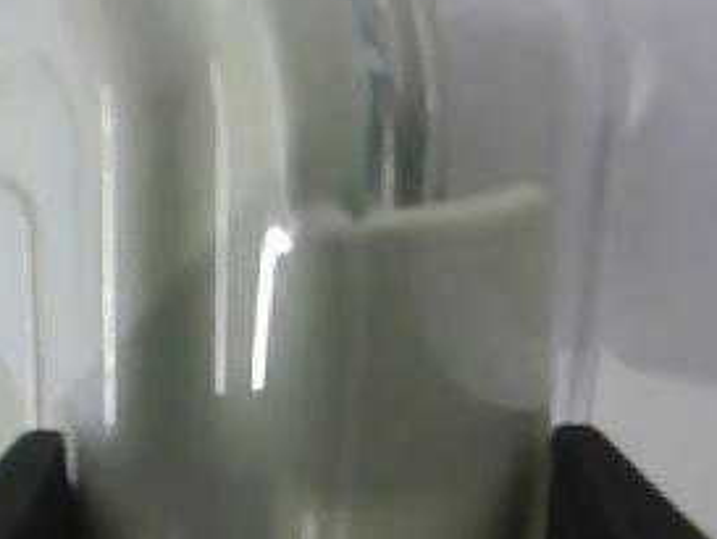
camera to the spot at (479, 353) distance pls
3.9 inches
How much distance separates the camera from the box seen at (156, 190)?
3.8 inches
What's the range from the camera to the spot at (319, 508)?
3.8 inches
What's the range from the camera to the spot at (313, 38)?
3.5 inches
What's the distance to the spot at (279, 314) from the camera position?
3.7 inches
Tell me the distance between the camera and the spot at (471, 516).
4.1 inches
